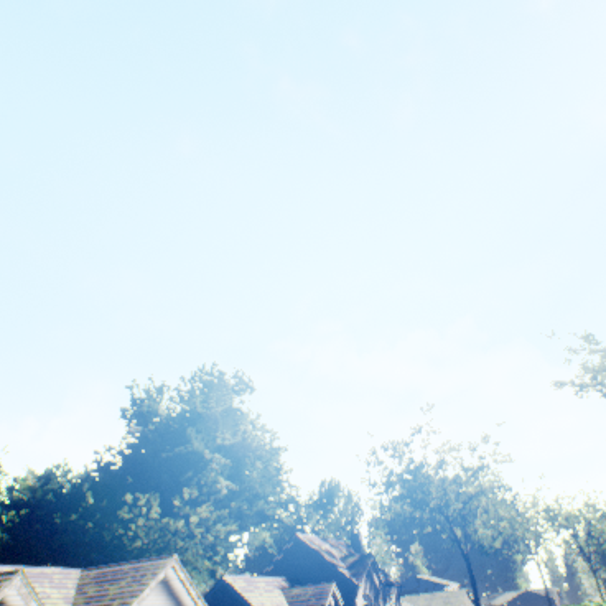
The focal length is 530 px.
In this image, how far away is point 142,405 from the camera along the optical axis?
258 ft

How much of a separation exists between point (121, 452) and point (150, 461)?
11291 mm

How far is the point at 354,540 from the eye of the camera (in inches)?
2091

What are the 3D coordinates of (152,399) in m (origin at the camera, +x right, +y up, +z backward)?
(-21.35, -14.50, -82.16)

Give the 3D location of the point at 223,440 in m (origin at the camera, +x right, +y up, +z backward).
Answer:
(-9.88, -18.58, -72.62)

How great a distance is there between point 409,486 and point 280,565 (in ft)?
54.2

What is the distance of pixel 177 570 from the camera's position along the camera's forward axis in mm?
25195

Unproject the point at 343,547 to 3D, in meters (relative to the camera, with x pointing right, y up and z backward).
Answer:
(4.30, -23.56, -50.22)

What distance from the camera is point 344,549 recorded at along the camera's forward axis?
49943mm

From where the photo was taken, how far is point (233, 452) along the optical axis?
75.8 metres

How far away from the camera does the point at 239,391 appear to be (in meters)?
77.0

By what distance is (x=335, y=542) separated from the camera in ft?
165

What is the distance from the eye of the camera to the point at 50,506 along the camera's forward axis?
71544mm

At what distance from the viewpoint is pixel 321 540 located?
47.9 metres
